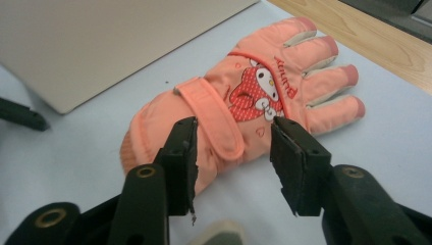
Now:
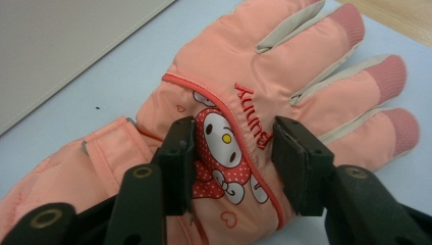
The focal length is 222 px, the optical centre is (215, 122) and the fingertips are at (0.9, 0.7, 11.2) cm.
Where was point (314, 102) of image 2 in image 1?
[315, 78]
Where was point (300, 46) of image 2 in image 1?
[305, 48]
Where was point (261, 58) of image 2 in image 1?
[285, 50]
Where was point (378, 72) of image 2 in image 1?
[346, 70]
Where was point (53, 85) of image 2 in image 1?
[139, 64]
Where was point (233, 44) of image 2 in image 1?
[271, 40]
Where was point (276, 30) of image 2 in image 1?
[293, 38]
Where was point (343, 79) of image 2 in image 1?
[330, 69]
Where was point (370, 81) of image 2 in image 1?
[343, 73]
